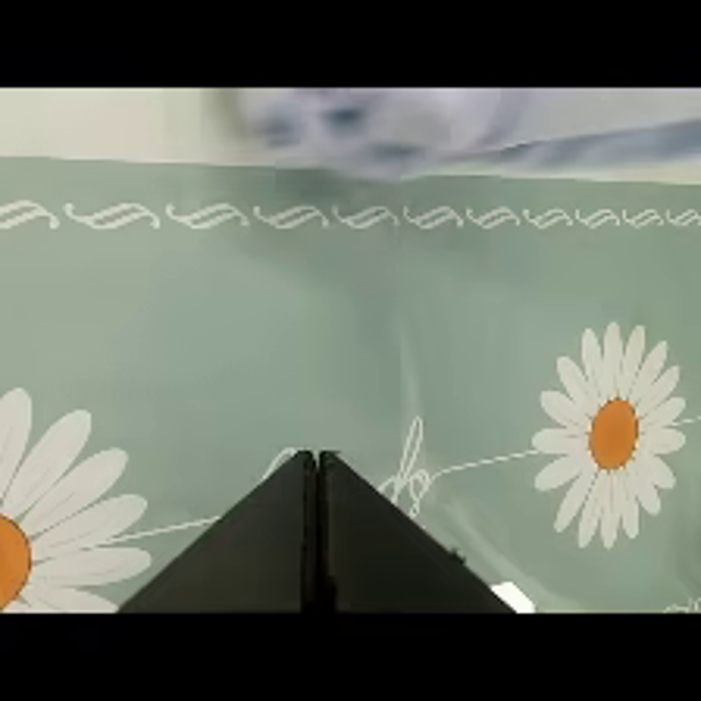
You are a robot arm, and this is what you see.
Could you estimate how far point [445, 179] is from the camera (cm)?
33.5 cm
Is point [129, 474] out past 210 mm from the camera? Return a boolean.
True
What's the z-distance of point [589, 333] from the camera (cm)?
38.8 cm
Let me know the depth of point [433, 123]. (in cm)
32.9 cm
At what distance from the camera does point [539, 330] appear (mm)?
370 mm
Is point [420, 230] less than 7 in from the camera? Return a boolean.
False
